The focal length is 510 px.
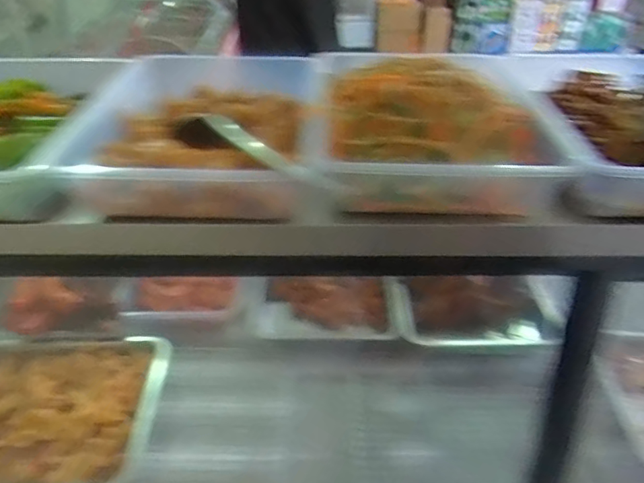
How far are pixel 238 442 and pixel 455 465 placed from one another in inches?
13.64

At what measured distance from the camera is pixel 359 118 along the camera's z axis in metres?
0.52

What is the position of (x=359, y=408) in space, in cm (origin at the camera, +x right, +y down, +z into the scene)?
(6.5, 28.8, 88.1)

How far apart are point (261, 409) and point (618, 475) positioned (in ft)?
1.87

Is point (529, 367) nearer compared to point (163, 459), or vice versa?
point (163, 459)

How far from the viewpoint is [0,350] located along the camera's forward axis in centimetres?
91.2

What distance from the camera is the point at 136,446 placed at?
799 millimetres

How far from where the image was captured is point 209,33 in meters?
2.68

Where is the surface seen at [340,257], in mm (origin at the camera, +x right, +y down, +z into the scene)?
(19, 16, 508)

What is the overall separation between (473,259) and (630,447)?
1.817 feet

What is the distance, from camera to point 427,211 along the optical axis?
48.6 cm

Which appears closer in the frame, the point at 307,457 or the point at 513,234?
the point at 513,234

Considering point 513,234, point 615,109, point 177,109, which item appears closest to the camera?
point 513,234

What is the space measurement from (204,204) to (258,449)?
515mm

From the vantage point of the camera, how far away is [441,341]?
3.044 feet

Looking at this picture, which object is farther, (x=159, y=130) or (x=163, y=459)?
(x=163, y=459)

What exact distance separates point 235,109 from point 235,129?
90mm

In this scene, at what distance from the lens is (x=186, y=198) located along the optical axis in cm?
46.0

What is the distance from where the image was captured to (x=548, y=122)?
20.84 inches

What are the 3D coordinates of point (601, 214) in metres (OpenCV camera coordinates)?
(0.263, -0.026, 0.482)

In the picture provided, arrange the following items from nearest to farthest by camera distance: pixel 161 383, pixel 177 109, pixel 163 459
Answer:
1. pixel 177 109
2. pixel 163 459
3. pixel 161 383

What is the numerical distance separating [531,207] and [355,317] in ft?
2.03

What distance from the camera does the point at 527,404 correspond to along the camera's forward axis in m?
0.87
